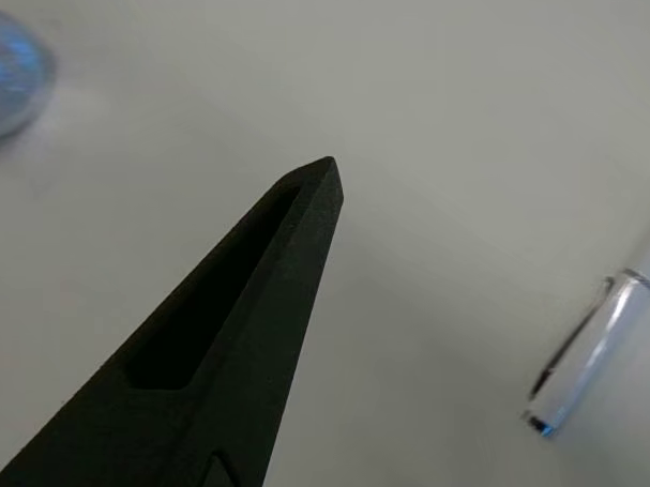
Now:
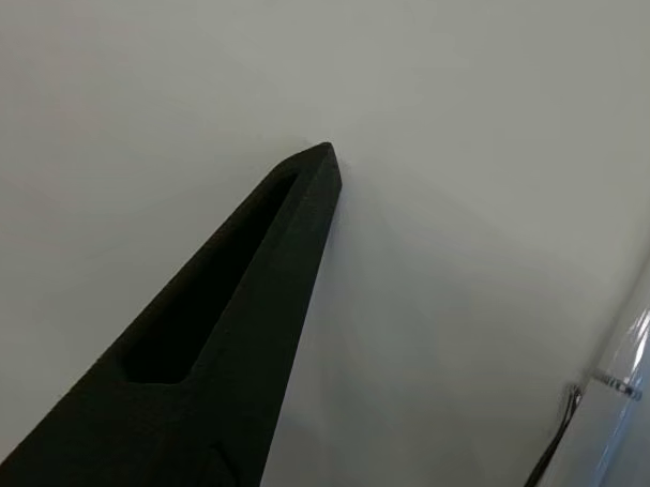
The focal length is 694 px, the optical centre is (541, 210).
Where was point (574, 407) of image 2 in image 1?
[591, 323]
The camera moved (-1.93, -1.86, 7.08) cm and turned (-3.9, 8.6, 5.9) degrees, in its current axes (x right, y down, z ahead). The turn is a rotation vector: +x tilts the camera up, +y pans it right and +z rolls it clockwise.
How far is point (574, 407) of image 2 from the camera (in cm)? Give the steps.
In image 1: (591, 323)
Lens distortion: small
Without the rotation = (591, 323) rotated by (3.9, -8.6, -5.9) degrees = (496, 275)
Disparity in y = 275 - 407 = -132 px
Pixels from centre = 275 - 210 = 65 px
Depth = (focal length * move down - pixels from centre * move ahead) / disparity = (694 * (-1.86) - 65 * 7.08) / (-132) = (-1290.84 - 460.2) / (-132) = -1751.04 / (-132) = 13.3 cm
